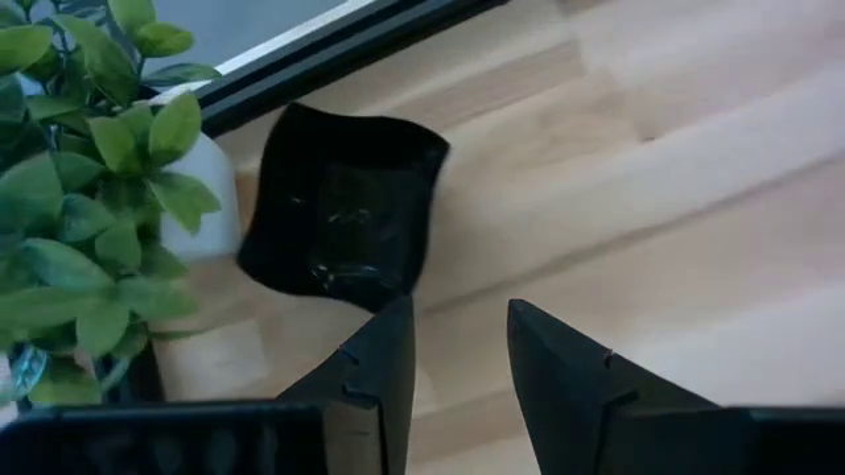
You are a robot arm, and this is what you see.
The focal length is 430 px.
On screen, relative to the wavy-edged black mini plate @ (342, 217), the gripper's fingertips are lower.
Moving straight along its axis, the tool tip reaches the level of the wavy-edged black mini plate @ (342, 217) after 10.6 cm.
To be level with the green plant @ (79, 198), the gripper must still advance 3.2 cm.
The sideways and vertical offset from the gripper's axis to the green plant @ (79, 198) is 11.9 cm left and 2.3 cm up.
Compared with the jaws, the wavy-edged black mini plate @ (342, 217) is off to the left.
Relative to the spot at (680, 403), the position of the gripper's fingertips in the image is higher.
